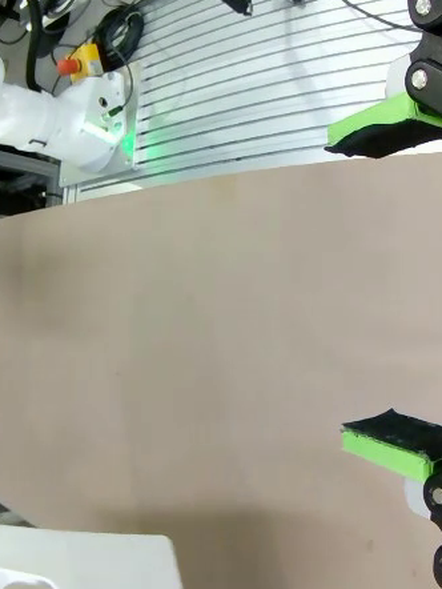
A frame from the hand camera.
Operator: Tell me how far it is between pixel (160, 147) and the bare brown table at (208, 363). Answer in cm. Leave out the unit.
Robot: 46.0
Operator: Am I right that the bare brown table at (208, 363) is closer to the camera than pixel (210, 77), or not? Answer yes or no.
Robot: yes
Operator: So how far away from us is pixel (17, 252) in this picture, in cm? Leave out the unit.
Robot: 88.2
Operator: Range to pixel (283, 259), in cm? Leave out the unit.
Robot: 54.0
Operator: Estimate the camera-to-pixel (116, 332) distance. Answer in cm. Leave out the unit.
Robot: 69.4
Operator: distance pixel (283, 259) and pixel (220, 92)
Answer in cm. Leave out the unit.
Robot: 40.5
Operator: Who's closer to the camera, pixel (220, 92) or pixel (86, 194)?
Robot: pixel (220, 92)
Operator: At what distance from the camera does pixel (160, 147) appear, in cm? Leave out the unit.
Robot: 86.5
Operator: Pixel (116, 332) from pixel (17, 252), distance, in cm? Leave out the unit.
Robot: 33.6
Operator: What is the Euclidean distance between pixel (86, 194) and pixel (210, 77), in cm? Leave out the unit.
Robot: 36.6
